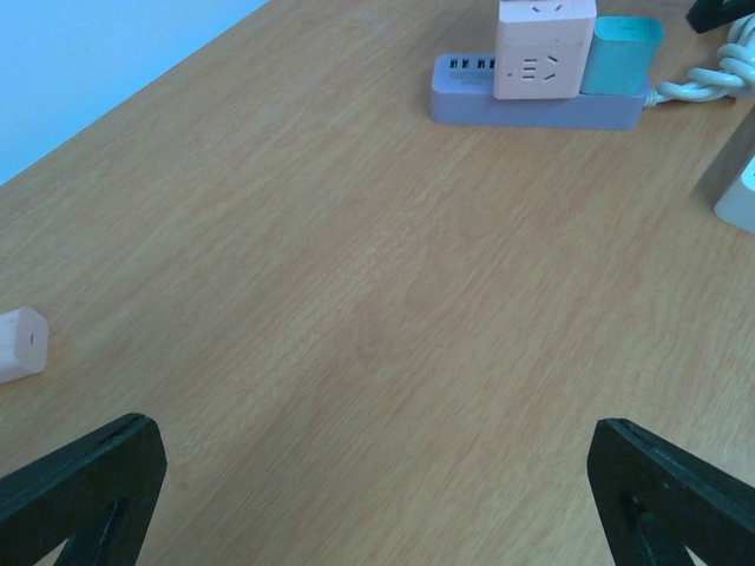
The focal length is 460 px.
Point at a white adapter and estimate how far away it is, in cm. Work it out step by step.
Location: (544, 38)
Endpoints: (496, 50), (589, 50)
Span in pixels = 589 − 496 = 93 px
Actual span ≈ 6.0 cm
Depth = focal length × actual span / span in pixels = 460 × 6.0 / 93 = 29.7 cm
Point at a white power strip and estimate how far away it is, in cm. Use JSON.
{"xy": [735, 206], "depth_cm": 29.1}
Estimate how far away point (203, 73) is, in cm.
45.3
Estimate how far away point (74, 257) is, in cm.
34.7
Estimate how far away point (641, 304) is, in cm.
27.8
